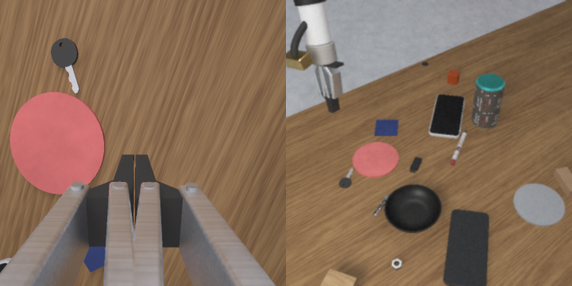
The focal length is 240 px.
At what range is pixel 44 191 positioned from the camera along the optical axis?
0.246 meters

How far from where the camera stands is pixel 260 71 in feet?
0.663

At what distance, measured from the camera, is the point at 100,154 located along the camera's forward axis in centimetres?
23.0

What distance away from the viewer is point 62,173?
0.240m

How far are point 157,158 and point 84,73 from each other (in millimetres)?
106

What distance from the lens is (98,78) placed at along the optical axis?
8.88 inches

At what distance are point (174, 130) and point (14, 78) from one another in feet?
0.555

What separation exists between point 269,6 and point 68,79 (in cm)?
18.2

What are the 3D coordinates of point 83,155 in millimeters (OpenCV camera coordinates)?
(-59, 13, 233)

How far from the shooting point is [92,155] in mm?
232

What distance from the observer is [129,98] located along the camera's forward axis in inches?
8.78

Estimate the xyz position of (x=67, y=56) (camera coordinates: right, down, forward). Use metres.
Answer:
(-0.072, -0.081, 0.224)

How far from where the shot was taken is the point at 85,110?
22.7 cm

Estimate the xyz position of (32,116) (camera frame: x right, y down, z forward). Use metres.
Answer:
(-0.112, -0.026, 0.238)

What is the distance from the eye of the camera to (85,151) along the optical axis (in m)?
0.233
